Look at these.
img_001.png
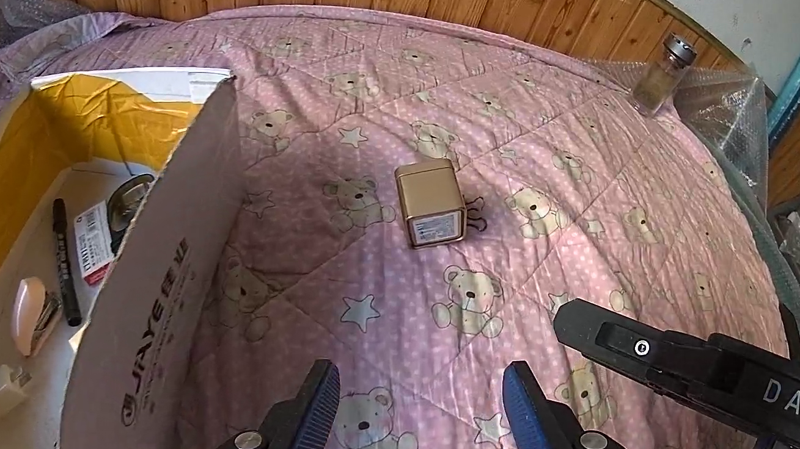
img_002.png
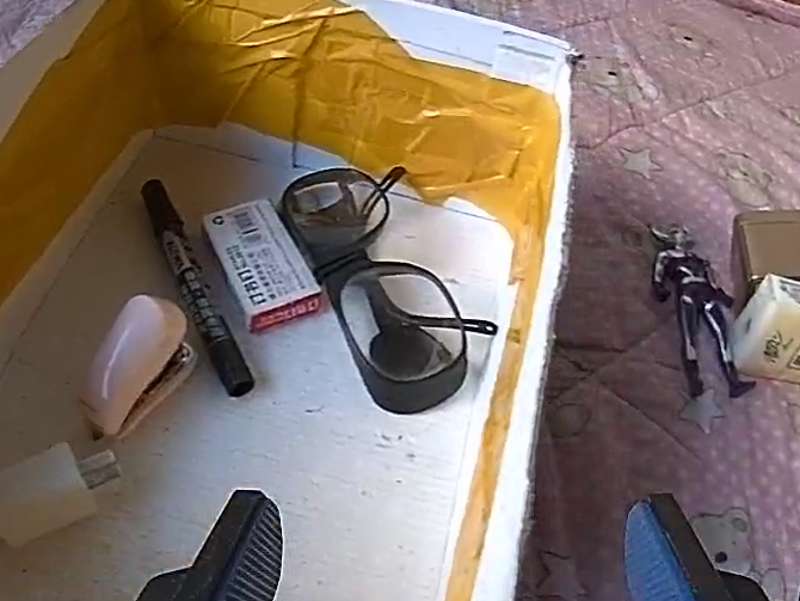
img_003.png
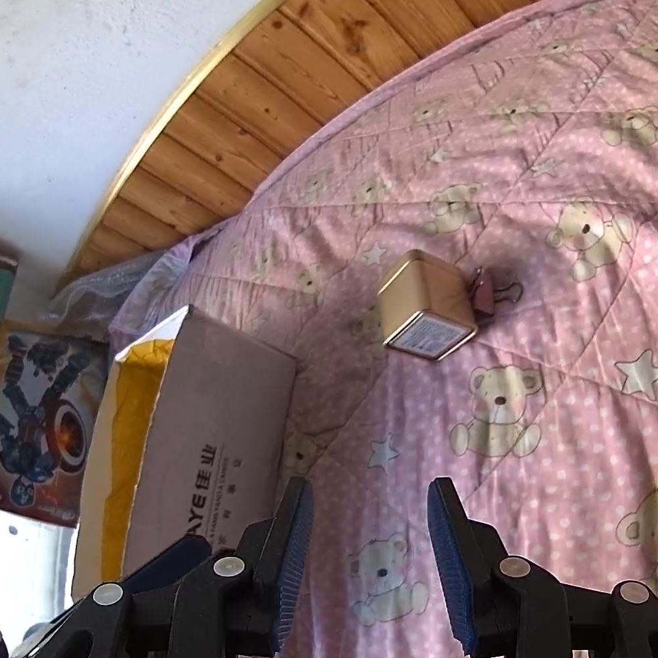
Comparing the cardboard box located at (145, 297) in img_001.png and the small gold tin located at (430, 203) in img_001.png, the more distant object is the small gold tin.
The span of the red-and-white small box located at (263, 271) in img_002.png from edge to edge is 1.5 inches.
